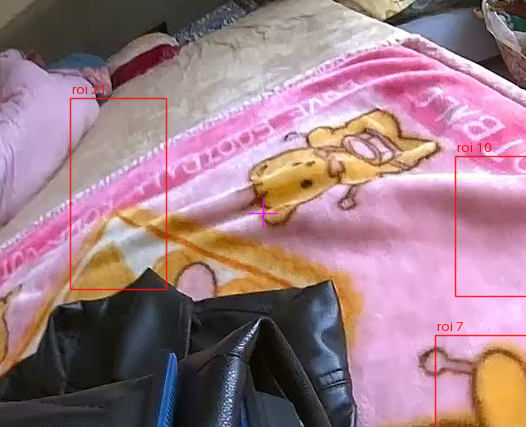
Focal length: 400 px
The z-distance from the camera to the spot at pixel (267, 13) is 1400 mm.
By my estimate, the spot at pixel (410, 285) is 277 mm from the camera.
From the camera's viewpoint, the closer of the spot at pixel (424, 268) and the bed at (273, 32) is the spot at pixel (424, 268).
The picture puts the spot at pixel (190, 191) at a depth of 521 mm.
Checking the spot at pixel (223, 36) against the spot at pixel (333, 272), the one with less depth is the spot at pixel (333, 272).
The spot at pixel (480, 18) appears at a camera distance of 1191 mm.
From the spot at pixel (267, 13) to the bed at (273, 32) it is 349 mm.
